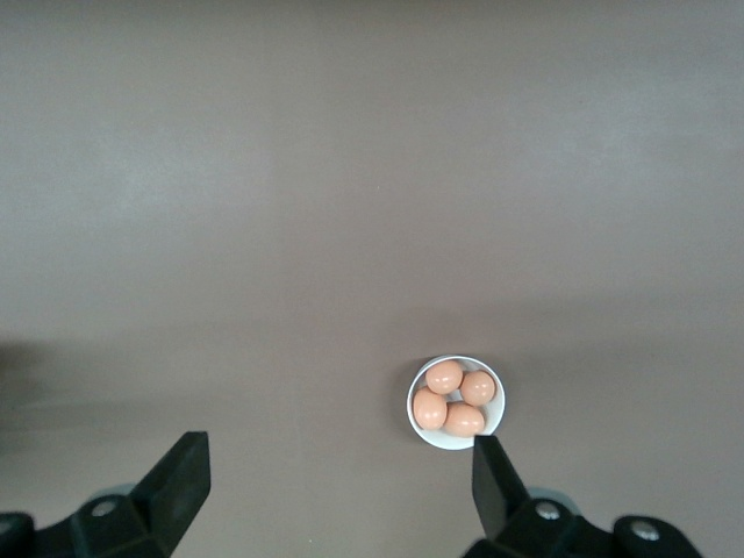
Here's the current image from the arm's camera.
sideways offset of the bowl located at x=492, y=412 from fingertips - right 16.0 cm
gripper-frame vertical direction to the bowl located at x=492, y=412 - down
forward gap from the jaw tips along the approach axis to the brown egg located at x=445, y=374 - 36.4 cm
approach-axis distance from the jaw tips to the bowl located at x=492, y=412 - 37.7 cm
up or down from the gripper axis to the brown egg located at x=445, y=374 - down
